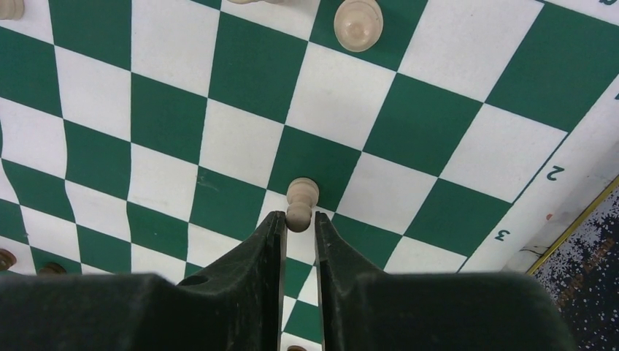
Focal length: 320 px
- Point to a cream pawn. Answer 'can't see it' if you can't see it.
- column 301, row 196
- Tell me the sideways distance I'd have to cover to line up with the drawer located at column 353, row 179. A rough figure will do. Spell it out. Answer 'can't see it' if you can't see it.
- can't see it
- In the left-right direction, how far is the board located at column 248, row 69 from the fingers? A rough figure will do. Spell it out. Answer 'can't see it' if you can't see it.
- Left by two centimetres.
